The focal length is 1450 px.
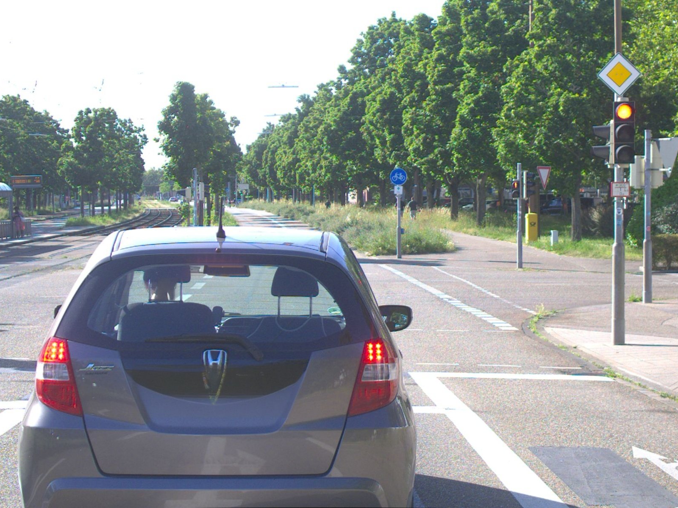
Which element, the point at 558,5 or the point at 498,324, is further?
the point at 558,5

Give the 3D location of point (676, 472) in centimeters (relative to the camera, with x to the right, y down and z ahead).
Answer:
(219, 140, 944)

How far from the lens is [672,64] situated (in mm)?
60785

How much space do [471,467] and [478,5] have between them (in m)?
70.4

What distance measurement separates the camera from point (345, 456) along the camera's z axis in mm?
5754

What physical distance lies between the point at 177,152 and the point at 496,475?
5904 cm

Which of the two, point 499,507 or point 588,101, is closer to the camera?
point 499,507

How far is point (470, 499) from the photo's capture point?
329 inches

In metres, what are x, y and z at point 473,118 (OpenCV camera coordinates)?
(6.17, -6.14, 66.45)

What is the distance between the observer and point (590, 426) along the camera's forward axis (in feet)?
38.1

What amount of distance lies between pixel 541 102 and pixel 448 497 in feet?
147

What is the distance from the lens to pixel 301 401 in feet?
18.6

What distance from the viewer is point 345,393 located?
5.76 metres

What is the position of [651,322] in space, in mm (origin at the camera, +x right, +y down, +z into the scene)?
(4973, 1080, 23202)

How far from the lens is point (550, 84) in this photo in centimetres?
5403

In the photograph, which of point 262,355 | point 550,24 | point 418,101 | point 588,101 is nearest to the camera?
point 262,355

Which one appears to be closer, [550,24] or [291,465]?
[291,465]

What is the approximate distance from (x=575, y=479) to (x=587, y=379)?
21.0ft

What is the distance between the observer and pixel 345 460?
5781mm

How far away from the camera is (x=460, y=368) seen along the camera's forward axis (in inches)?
638

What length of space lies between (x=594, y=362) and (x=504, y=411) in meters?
5.48

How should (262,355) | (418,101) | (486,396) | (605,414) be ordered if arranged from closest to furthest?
1. (262,355)
2. (605,414)
3. (486,396)
4. (418,101)

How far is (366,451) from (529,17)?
6241cm
